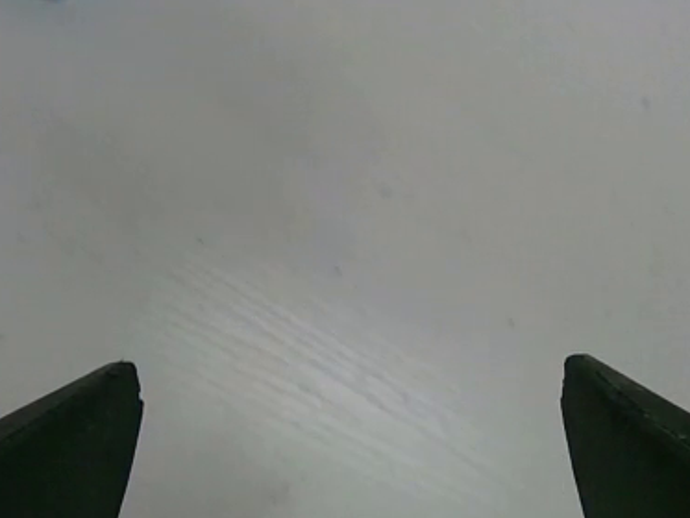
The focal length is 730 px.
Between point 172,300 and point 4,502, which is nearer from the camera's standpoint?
point 4,502

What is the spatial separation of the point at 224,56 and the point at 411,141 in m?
0.093

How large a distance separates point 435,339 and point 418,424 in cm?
3.9

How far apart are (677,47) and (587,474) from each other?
0.358 metres

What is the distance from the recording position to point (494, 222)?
35.0cm

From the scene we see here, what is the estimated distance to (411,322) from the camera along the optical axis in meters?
0.326

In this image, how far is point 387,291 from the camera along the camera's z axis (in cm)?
32.6

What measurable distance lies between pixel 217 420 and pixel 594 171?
227 mm

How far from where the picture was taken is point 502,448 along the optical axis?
0.324m

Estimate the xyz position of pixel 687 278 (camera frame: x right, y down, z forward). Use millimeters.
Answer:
(181, 10, 377)

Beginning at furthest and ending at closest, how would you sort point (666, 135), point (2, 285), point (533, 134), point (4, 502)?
point (666, 135), point (533, 134), point (2, 285), point (4, 502)

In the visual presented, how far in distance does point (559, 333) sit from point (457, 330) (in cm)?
5.4

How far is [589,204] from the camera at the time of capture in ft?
1.211

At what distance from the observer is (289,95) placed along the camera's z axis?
33.4cm

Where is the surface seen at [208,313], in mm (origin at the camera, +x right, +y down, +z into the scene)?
(-56, 22, 301)

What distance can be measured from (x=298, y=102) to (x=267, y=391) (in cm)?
13.0

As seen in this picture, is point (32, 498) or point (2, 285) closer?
point (32, 498)

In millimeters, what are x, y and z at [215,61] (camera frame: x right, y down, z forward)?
(-57, -87, 327)

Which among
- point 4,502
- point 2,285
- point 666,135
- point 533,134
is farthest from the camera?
point 666,135

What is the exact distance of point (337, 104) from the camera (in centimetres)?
34.0

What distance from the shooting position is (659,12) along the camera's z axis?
41.4 centimetres

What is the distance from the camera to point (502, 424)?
327 millimetres
